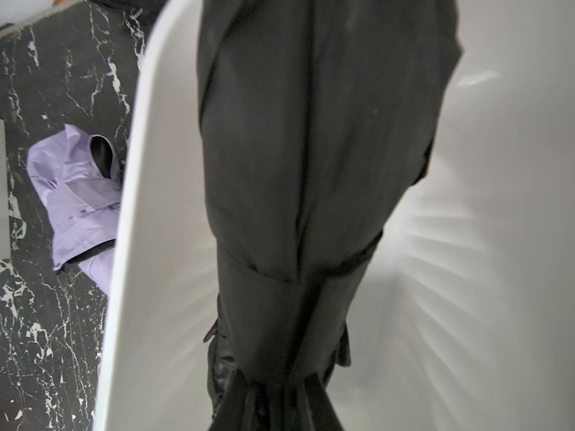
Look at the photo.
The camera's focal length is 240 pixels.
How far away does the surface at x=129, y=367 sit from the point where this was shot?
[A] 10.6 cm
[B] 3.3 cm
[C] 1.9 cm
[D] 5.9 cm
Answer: A
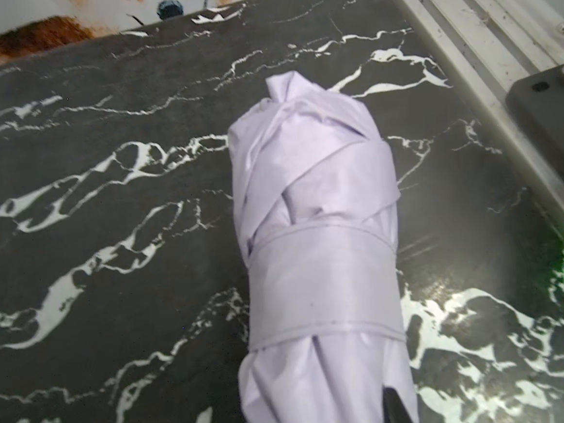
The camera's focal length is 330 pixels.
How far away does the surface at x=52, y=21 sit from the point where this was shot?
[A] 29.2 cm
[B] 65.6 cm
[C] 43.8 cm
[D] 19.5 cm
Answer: A
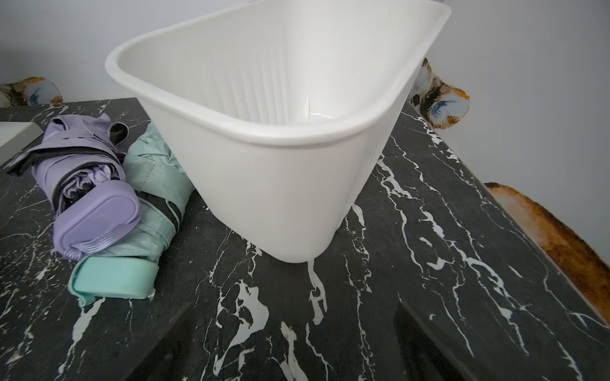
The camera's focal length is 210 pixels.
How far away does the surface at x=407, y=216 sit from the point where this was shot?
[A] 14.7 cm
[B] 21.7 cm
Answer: B
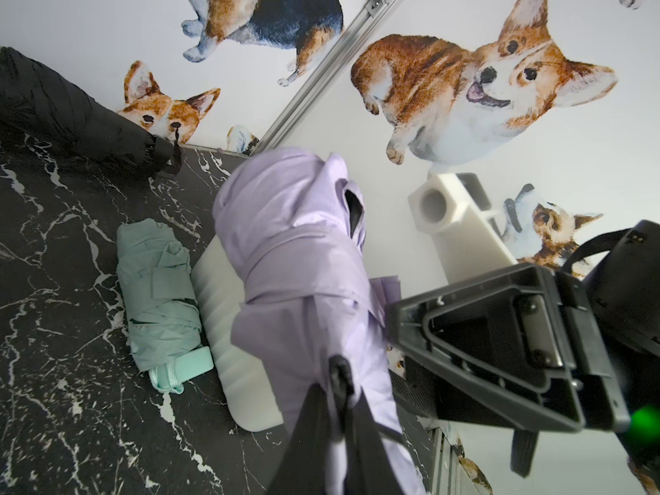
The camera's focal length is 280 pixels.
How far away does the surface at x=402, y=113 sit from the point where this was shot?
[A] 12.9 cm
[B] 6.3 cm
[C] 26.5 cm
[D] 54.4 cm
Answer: D
